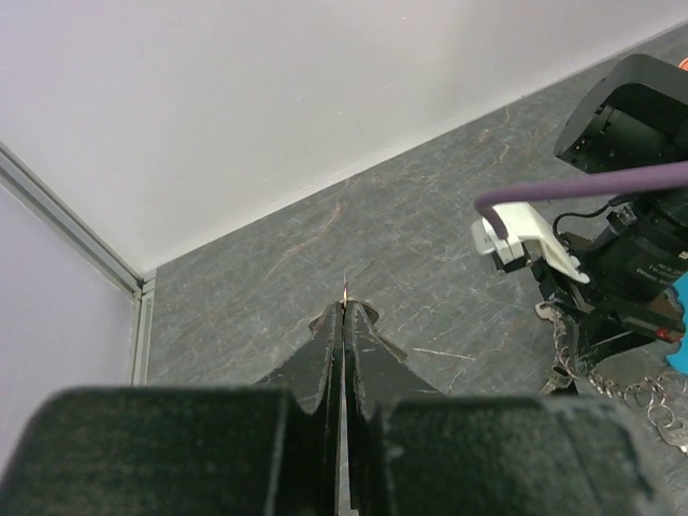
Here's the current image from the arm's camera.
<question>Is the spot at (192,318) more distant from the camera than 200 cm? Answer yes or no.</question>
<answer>No.</answer>
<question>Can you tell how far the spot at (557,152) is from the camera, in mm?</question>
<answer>280 mm.</answer>
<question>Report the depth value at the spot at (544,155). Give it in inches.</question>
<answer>24.1 in.</answer>
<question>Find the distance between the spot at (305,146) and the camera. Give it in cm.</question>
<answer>71.1 cm.</answer>
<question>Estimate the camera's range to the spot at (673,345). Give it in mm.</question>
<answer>383 mm.</answer>
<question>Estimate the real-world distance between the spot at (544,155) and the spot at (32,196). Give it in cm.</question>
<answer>75.4 cm.</answer>
